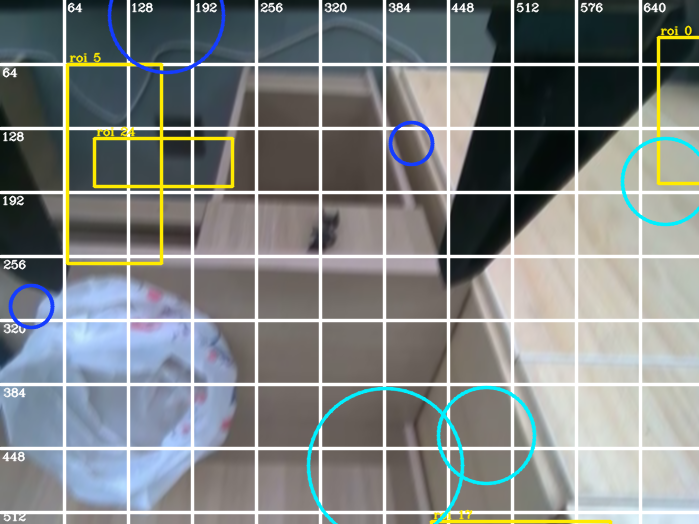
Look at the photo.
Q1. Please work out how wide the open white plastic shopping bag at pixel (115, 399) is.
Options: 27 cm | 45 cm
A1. 27 cm

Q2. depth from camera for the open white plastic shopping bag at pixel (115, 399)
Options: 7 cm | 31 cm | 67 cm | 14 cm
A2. 67 cm

